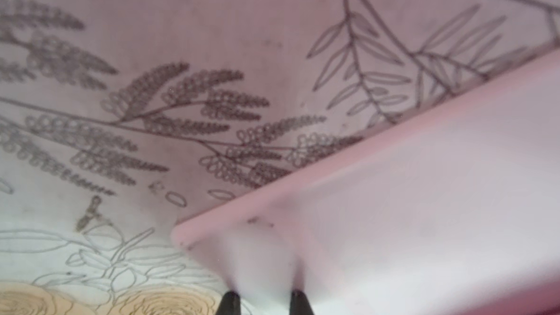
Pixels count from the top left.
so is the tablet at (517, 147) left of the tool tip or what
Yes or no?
no
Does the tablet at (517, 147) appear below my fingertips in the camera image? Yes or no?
no
